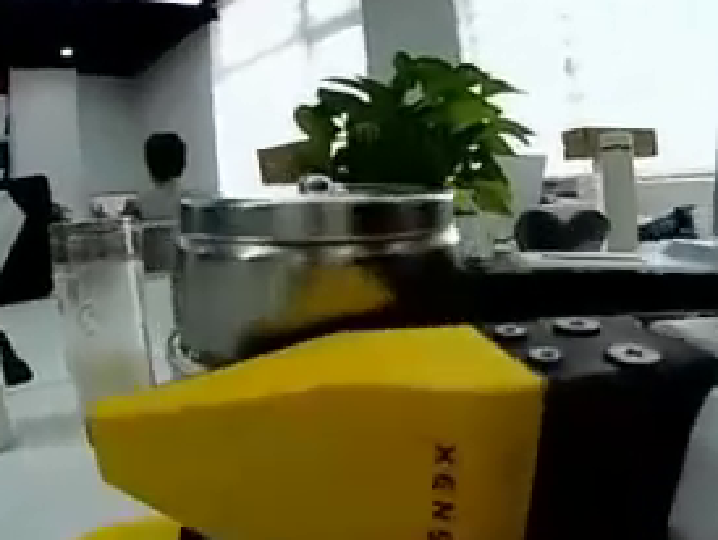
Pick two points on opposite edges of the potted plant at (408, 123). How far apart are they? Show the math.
Actual size ≈ 34.4 cm
Edge pixels: (315, 102), (514, 148)
Size in the image = √((514 - 315)² + (148 - 102)²) = 204 px
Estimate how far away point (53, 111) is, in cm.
463.0
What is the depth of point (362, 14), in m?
2.96
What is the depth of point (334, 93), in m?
0.87
